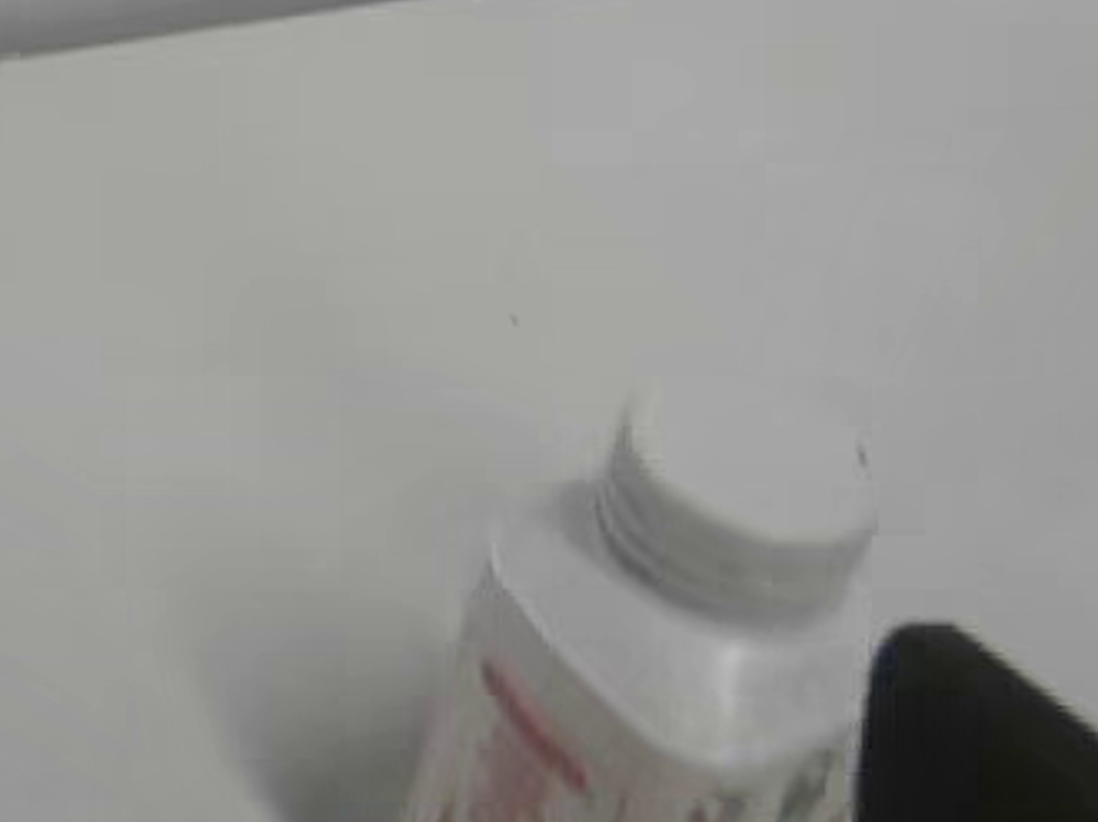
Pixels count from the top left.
[INFO] the white cap seen at <733, 490> width across: 1.4 inches.
[INFO] the bottle seen at <630, 787> depth from viewpoint: 9.2 inches.
